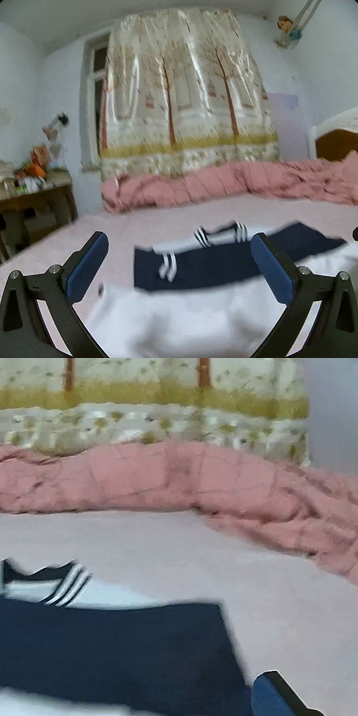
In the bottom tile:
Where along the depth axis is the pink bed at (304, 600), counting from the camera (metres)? 0.514
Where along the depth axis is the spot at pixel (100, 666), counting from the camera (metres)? 0.304
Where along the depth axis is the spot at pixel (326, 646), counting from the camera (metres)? 0.397
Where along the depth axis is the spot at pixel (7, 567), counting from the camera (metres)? 0.494
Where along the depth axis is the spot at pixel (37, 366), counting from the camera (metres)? 1.099
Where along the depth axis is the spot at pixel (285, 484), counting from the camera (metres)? 0.803
